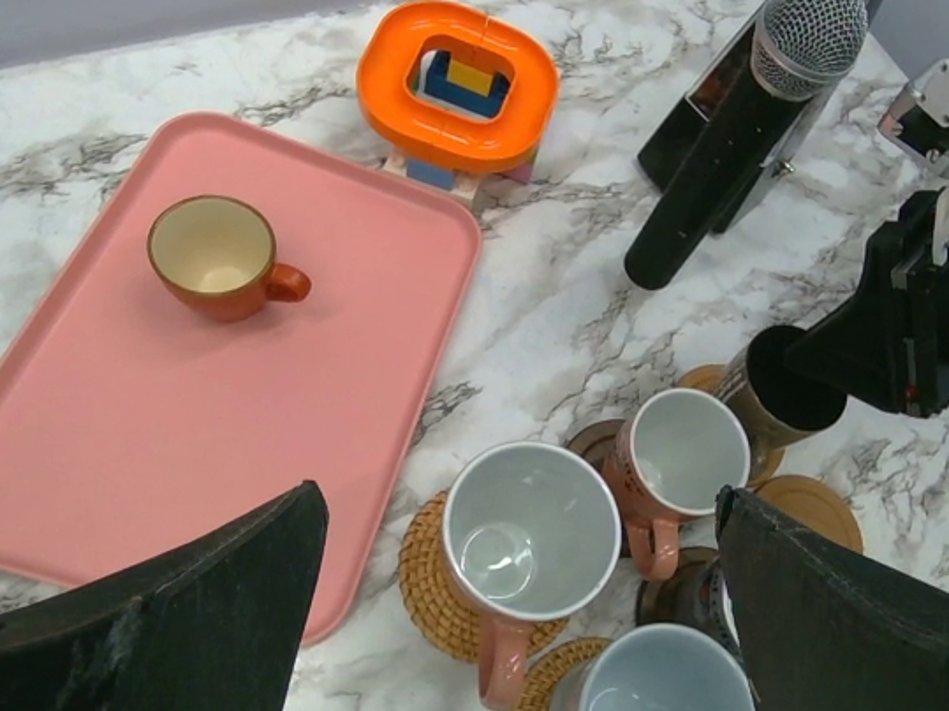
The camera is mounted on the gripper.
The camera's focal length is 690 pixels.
Query: How wide is the small copper-orange cup at (213, 247) from the gripper's point of view? Give it in inches.
Result: 2.5 inches.
Query: Which one is deeper in the image, the black microphone or the small copper-orange cup at (213, 247)?
Result: The small copper-orange cup.
Query: How far back from the lens is the pink tray? Give it in inches.
Result: 15.2 inches.
